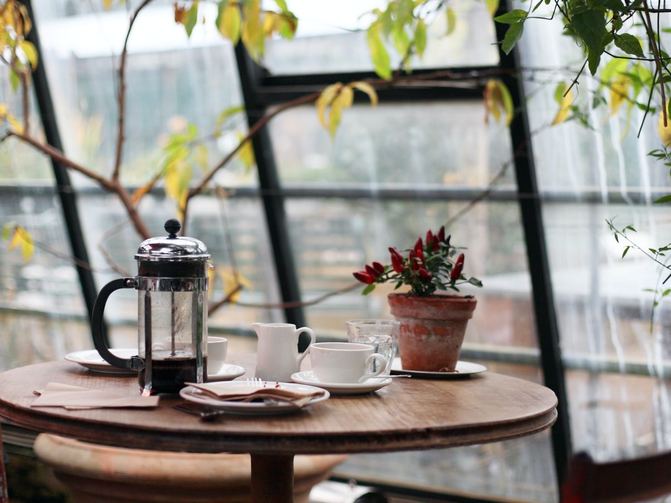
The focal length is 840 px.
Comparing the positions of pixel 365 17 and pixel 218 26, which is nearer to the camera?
pixel 218 26

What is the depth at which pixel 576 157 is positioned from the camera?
2621mm

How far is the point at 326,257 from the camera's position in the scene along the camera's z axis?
10.6 ft

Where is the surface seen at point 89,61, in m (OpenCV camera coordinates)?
(-1.03, -0.80, 3.58)

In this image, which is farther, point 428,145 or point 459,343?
point 428,145

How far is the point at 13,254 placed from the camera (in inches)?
151

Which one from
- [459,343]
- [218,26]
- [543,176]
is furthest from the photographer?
[543,176]

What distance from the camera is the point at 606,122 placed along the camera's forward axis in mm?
2538

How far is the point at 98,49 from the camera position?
140 inches

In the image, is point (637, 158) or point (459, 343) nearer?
point (459, 343)

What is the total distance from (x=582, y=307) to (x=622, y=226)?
0.95ft

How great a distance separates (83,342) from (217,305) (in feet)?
4.01

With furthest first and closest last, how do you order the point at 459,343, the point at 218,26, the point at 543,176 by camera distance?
the point at 543,176, the point at 218,26, the point at 459,343

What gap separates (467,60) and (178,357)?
5.83 feet

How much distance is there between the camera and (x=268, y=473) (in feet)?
4.75

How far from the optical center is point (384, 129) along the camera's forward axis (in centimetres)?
304

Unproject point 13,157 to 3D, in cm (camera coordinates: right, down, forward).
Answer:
(-143, -42, 379)

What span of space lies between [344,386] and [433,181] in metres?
1.66

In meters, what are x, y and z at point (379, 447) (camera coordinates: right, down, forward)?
(0.06, 0.27, 1.14)

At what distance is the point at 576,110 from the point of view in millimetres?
2112

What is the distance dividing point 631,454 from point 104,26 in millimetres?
2619

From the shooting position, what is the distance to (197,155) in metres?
2.95

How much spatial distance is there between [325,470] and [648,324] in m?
1.08
